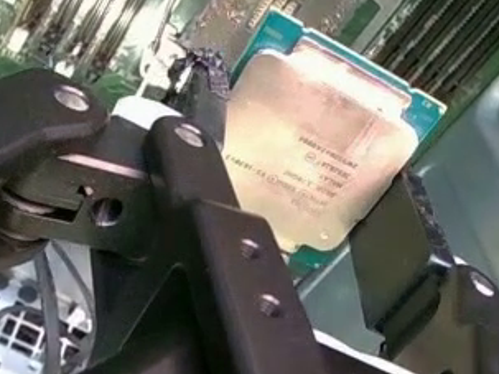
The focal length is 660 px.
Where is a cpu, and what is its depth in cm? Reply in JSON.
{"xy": [321, 145], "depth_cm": 14.8}
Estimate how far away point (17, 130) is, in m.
0.094
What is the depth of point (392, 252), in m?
0.144
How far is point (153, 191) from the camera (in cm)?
10.5
